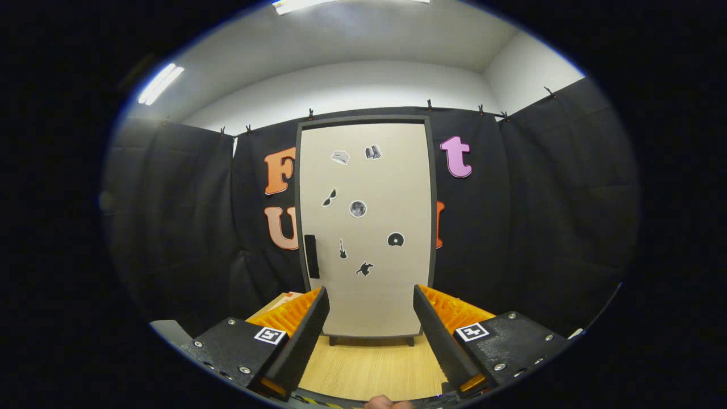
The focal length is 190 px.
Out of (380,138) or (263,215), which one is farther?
(263,215)

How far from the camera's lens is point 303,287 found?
1006mm

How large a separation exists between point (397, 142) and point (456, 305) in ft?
1.411

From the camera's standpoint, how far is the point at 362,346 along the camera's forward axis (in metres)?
0.561

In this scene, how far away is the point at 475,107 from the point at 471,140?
0.394 m

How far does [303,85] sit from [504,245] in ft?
6.310

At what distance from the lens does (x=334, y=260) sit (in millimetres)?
462

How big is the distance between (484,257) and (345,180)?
0.951 m

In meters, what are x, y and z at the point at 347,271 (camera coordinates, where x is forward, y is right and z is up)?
(0.462, -0.055, -0.178)

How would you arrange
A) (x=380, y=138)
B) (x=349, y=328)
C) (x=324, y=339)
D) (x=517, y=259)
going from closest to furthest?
(x=380, y=138), (x=349, y=328), (x=324, y=339), (x=517, y=259)

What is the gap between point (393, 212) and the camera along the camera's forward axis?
44.3 cm

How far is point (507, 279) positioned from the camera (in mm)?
839

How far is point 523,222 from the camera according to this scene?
2.563 feet

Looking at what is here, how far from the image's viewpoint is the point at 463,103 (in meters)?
0.954

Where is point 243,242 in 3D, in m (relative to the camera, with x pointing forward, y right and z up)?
(1.009, -0.824, -0.233)

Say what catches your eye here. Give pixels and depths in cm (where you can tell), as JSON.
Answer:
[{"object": "shoe cabinet", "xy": [366, 227], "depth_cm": 45.0}, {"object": "dark vertical handle", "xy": [311, 256], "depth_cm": 44.7}, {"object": "light wooden floor", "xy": [372, 366]}]

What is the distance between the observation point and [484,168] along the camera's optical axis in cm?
89.3

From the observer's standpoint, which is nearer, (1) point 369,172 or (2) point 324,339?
(1) point 369,172
